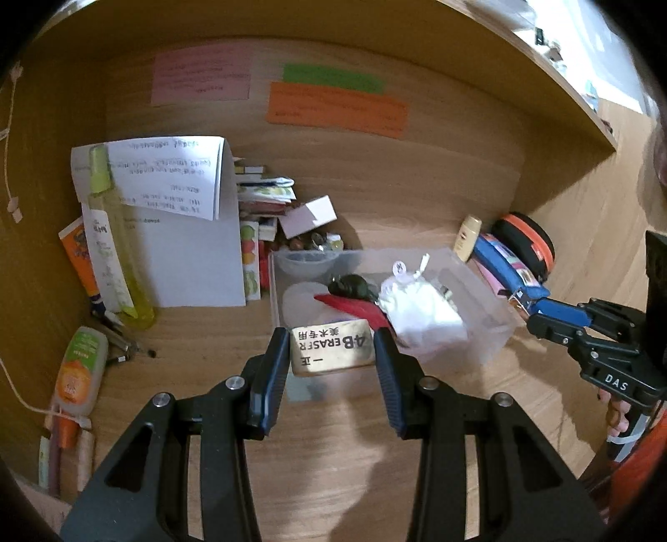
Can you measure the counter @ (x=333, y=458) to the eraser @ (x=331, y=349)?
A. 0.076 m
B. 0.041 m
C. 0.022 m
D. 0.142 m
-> D. 0.142 m
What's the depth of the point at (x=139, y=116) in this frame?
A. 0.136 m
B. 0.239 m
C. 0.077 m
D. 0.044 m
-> B. 0.239 m
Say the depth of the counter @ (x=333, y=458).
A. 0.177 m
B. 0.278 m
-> A. 0.177 m
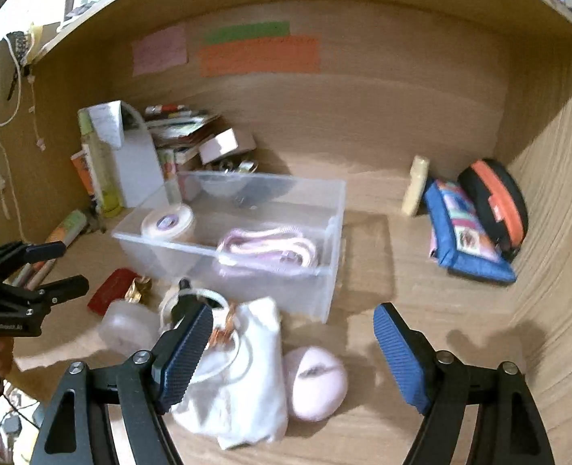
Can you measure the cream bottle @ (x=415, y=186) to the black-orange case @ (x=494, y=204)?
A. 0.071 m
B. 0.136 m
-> B. 0.136 m
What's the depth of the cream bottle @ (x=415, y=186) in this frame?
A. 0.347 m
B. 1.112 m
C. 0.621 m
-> A. 0.347 m
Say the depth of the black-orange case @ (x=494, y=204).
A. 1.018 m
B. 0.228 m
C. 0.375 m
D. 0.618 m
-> B. 0.228 m
